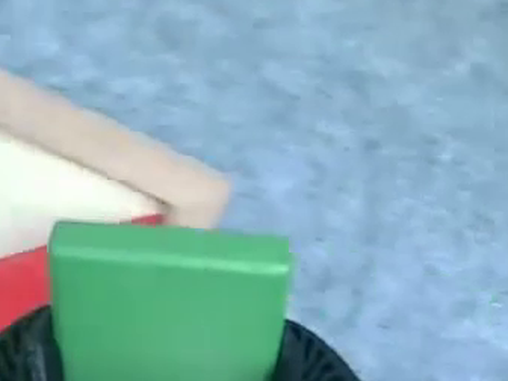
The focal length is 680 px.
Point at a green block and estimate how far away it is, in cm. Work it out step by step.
Pixel: (167, 313)
Edge pixels: (53, 313), (282, 330)
Size in pixels = √((282 − 53)² + (330 − 313)²) = 230 px
Actual size ≈ 3.8 cm
Distance = focal length × actual size ÷ size in pixels = 680 × 3.8 ÷ 230 = 11.2 cm
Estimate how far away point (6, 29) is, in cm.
14.8
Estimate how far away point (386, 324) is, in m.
0.17
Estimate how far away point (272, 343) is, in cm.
11.4
